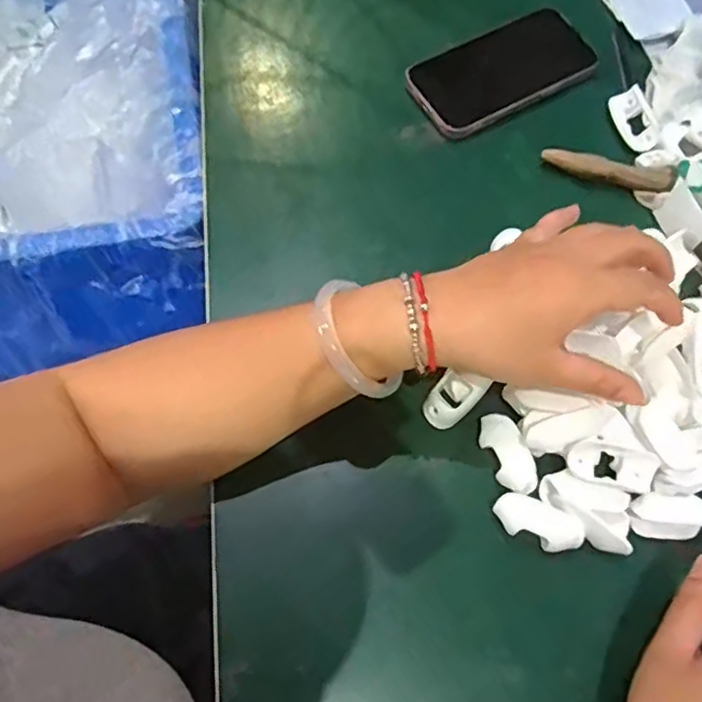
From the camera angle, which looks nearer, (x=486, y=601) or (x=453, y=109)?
(x=486, y=601)

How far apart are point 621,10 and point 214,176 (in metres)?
0.371

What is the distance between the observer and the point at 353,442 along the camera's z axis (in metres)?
0.373

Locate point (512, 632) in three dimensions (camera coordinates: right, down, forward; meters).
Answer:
(0.094, 0.163, 0.341)

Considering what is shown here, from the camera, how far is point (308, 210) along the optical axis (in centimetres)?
44.0

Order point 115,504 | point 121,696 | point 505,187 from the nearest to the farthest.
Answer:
1. point 121,696
2. point 115,504
3. point 505,187

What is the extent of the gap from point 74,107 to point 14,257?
5.92 inches

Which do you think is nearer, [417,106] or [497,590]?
[497,590]

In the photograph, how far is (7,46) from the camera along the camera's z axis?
2.721 ft

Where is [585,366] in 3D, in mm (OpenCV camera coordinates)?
(123, 8, 313)

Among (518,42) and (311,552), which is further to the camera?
(518,42)

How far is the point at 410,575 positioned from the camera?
35.7 cm

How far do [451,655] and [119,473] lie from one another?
21.0cm

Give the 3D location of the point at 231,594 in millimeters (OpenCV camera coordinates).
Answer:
(-68, 139, 351)

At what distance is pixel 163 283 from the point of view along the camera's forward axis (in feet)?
1.601

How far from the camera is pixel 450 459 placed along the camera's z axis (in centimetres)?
37.5

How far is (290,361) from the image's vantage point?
12.70 inches

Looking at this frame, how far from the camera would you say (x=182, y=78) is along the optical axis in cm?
48.5

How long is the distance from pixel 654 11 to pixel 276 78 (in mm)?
324

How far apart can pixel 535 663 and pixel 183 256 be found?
0.356 meters

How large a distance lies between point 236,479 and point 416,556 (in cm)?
11.6

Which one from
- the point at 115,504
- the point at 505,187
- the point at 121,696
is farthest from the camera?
the point at 505,187

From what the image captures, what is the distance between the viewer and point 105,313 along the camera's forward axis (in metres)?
0.493
